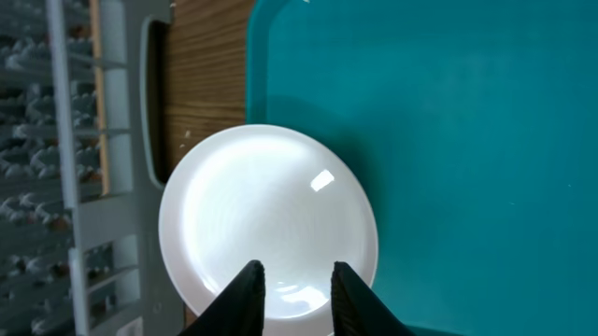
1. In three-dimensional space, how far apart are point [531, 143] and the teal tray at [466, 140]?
4.3 centimetres
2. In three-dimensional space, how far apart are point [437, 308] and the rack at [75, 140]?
30.6 centimetres
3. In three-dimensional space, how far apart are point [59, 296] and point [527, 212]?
46.9 centimetres
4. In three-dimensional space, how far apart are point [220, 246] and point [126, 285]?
8.4 centimetres
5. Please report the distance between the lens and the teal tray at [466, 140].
23.0 centimetres
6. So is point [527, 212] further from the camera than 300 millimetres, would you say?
no
